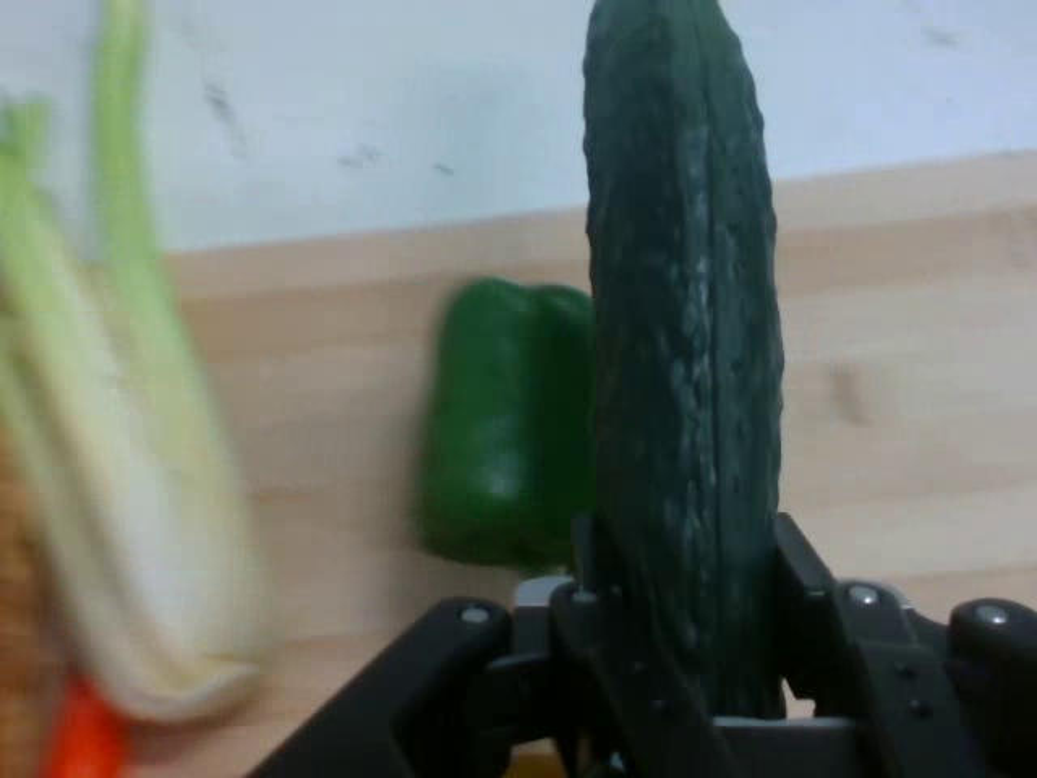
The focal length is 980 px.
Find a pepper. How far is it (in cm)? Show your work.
Pixel: (496, 422)
Endpoints: (497, 566), (525, 284)
Span in pixels = √((525 - 497)² + (566 - 284)²) = 283 px
True span ≈ 7.9 cm
Distance from the camera = focal length × true span / span in pixels = 980 × 7.9 / 283 = 27.4 cm
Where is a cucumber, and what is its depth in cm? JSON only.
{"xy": [691, 326], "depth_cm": 15.1}
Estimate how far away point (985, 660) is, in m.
0.14
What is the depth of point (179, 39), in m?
0.38
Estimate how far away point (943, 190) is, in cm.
33.4
